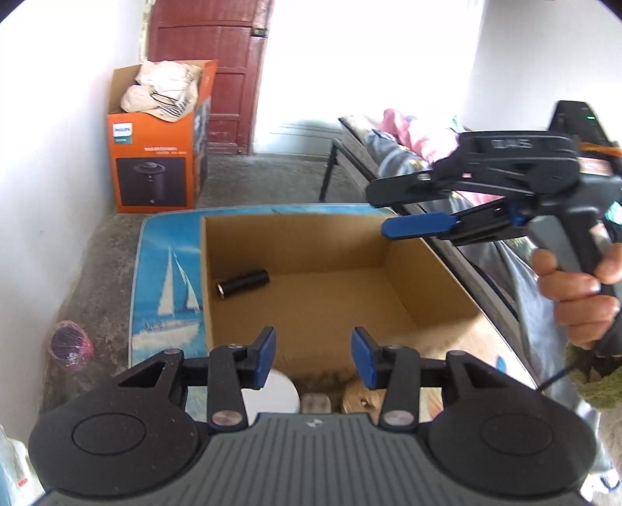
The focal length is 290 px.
From the camera's point of view, is the cluttered bench at pixel 408,136 more than 54 centimetres away? Answer yes or no. yes
More than 20 centimetres between the camera and the black cylinder at pixel 243,284? Answer yes or no. yes
How far is the orange carton at pixel 156,167 away from the cluttered bench at pixel 408,136? (in centimeters) approx. 110.8 centimetres
Point 136,239 is how far from the camera? (in centimeters) approx. 114.1 centimetres
please estimate depth for the blue table at pixel 167,280
(in centimeters) approx. 40.6 centimetres
At what distance from the camera does point 236,202 appear? (in centimeters) approx. 151.8 centimetres
Measure the straight-line distance from the open cardboard box at pixel 292,241 to the black cylinder at pixel 243,284. (in centimeters) approx. 9.5 centimetres
In this picture, how far from the camera is the open cardboard box at pixel 292,241? (in centimeters) approx. 42.7 centimetres
